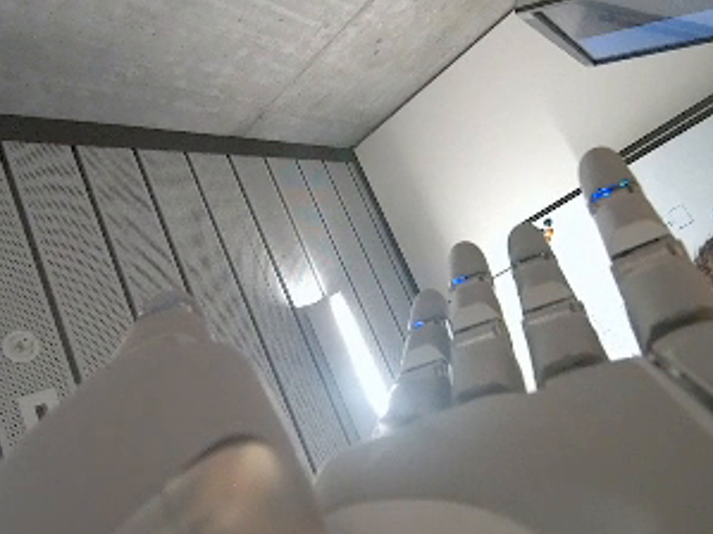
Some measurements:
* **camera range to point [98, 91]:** 152.0 cm.
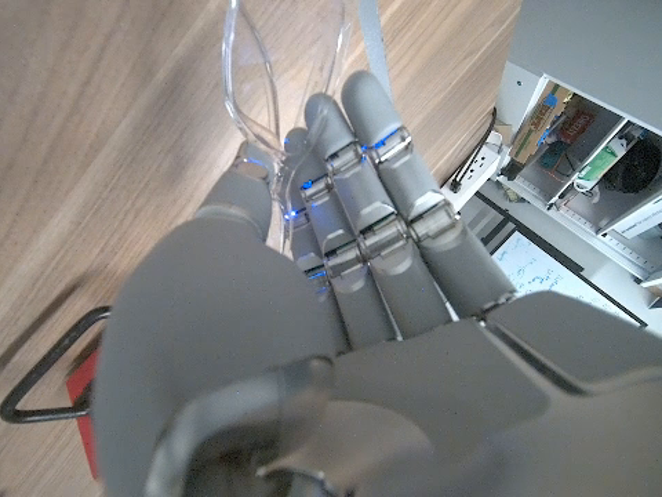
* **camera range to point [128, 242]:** 21.5 cm.
